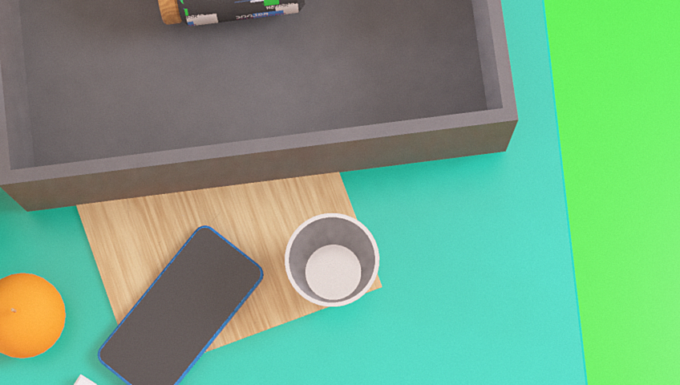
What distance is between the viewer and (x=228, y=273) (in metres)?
1.45

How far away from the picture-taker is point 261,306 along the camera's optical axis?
4.770ft

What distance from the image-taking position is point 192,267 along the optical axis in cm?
145.2

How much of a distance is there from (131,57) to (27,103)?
94 millimetres

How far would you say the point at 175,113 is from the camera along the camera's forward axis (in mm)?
1483

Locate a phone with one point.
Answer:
[181,311]

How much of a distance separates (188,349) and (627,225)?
3.479 feet

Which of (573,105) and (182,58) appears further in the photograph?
(573,105)

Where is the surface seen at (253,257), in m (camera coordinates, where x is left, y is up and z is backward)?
(0.071, -0.054, -1.461)

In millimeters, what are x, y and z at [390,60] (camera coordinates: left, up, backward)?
(-42, 110, -1489)

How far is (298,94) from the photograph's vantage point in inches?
58.46

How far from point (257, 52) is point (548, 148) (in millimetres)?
256

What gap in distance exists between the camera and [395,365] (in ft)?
4.75

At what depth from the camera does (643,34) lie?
241.6 centimetres

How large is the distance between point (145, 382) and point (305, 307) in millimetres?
143

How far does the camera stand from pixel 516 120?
1.36m

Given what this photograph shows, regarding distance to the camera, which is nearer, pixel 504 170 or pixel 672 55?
pixel 504 170
